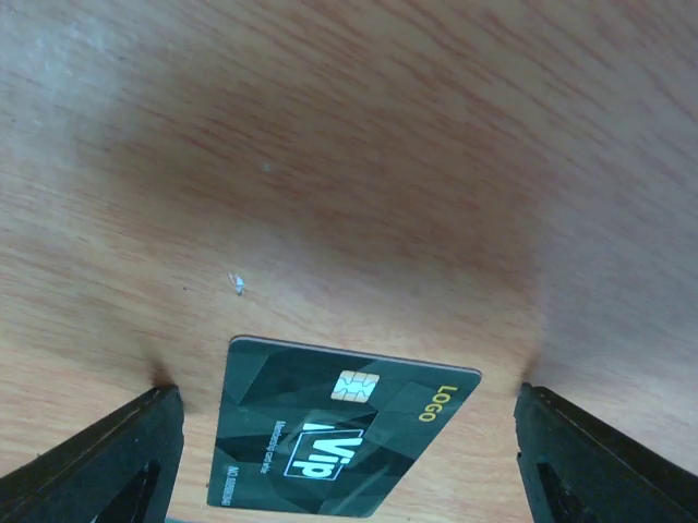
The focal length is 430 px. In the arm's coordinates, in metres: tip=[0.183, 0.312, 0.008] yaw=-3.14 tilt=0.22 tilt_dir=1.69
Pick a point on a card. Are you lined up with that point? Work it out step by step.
Card: at (323, 427)
Where the gripper would land: (348, 409)
Error right in the picture ≈ -0.006 m
Error up in the picture ≈ -0.008 m
Picture right, in the arm's axes = (cos(yaw), sin(yaw)) = (cos(-3.14), sin(-3.14)) = (-1.000, -0.002)
Picture up, in the arm's axes = (-sin(yaw), cos(yaw)) = (0.002, -1.000)
Move = error right * picture right + error up * picture up = -0.006 * (-1.000, -0.002) + (-0.008) * (0.002, -1.000) = (0.006, 0.008) m
Target = tip + move = (0.183, 0.312) + (0.006, 0.008) = (0.189, 0.320) m
Distance to move = sqrt(0.006^2 + 0.008^2) = 0.010 m
Lined up (within 0.02 m)? 0.010 < 0.02, so yes
